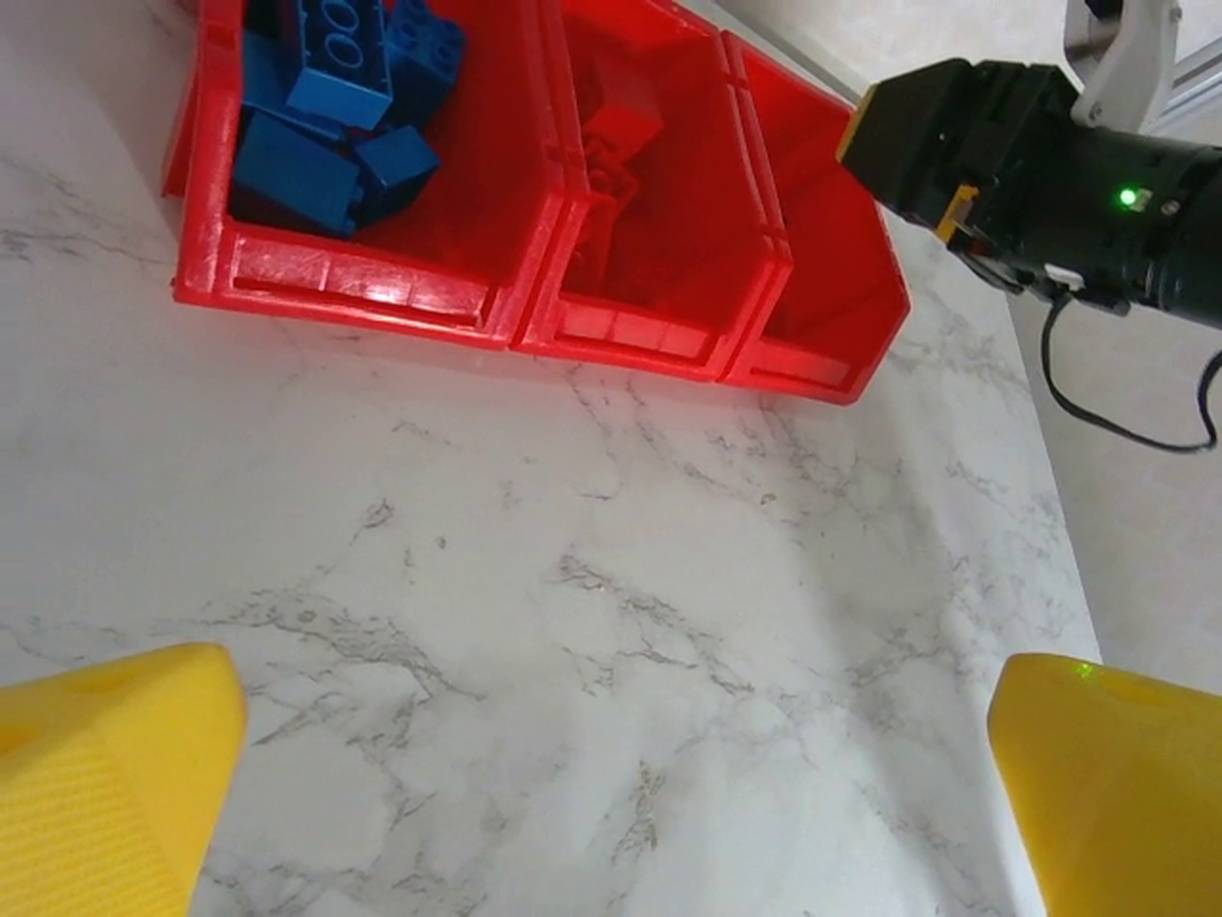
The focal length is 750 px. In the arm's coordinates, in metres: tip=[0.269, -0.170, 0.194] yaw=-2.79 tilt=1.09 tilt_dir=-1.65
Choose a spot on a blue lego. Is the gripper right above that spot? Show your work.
Blue lego: pixel (396, 161)
Where the gripper would land: (238, 738)
Offset right in the image ≈ 0.006 m
Offset up in the image ≈ 0.208 m
Image right, in the arm's axes = (cos(yaw), sin(yaw)) = (cos(-2.79), sin(-2.79)) = (-0.939, -0.344)
Image up, in the arm's axes = (-sin(yaw), cos(yaw)) = (0.344, -0.939)
Move = offset right × image right + offset up × image up = 0.006 × (-0.939, -0.344) + 0.208 × (0.344, -0.939) = (0.066, -0.197) m
New position = tip + move = (0.269, -0.170) + (0.066, -0.197) = (0.335, -0.367) m
Distance to move = √(0.066² + (-0.197)²) = 0.208 m
Lined up (within 0.02 m)? 0.208 ≥ 0.02, so no
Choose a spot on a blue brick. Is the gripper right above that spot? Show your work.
Blue brick: pixel (337, 37)
Where the gripper would land: (238, 738)
Offset right in the image ≈ -0.029 m (measured in the arm's xy plane; from this camera angle, the point appears right of the landing spot)
Offset up in the image ≈ 0.226 m
Image right, in the arm's axes = (cos(yaw), sin(yaw)) = (cos(-2.79), sin(-2.79)) = (-0.939, -0.344)
Image up, in the arm's axes = (-sin(yaw), cos(yaw)) = (0.344, -0.939)
Move = offset right × image right + offset up × image up = -0.029 × (-0.939, -0.344) + 0.226 × (0.344, -0.939) = (0.105, -0.202) m
New position = tip + move = (0.269, -0.170) + (0.105, -0.202) = (0.374, -0.372) m
Distance to move = √(0.105² + (-0.202)²) = 0.228 m
Lined up (within 0.02 m)? 0.228 ≥ 0.02, so no
